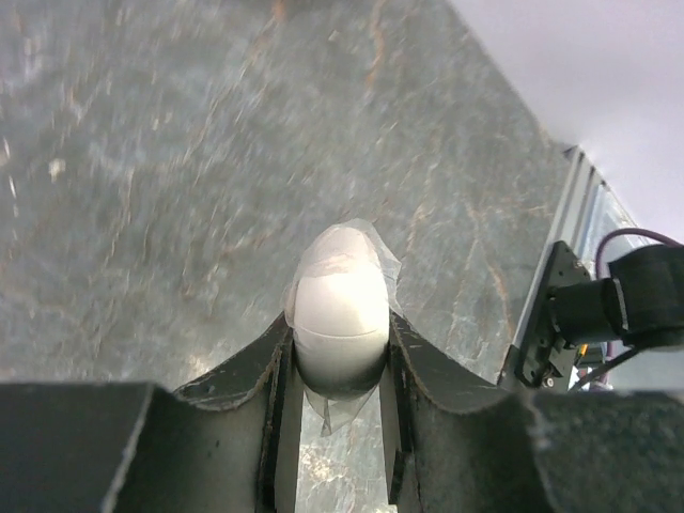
How far does the camera sit from the point at (242, 401) (centimetres)? No need to be exact.
Answer: approximately 6 cm
Could you estimate how far the point at (227, 55) is from the camera (centimetres)? No need to be exact.
Answer: approximately 31 cm
The point at (605, 167) vs the point at (577, 269), which is nearer the lens?
Answer: the point at (577, 269)
For this image, determine the depth of the point at (14, 146). I need it in centimetres. No need to be exact.
Answer: approximately 22 cm
Distance to the point at (652, 197) exceeds distance to the point at (517, 282) by how much (centimetres)? No need to be exact.
Answer: approximately 18 cm
Taking depth into account, what's the distance between the point at (242, 401) and the point at (577, 269) (centimetres)? No need to be exact.
Answer: approximately 53 cm
